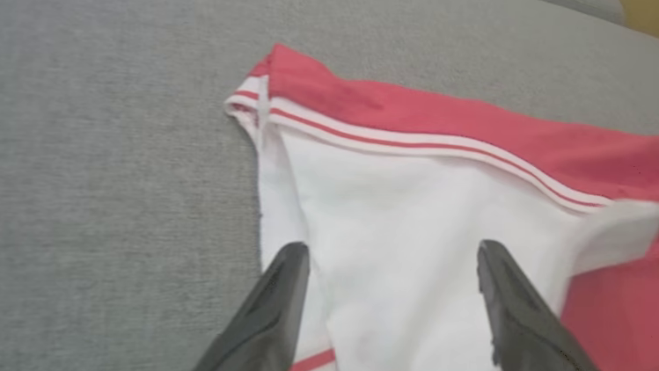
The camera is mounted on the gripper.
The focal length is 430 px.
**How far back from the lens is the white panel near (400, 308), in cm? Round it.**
14 centimetres

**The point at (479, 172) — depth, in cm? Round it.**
18 centimetres

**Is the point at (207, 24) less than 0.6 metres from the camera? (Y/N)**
Y

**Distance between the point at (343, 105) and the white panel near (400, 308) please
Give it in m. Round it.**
0.09 metres

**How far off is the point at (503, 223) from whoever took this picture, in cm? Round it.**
17 centimetres

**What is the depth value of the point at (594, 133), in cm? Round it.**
23 centimetres

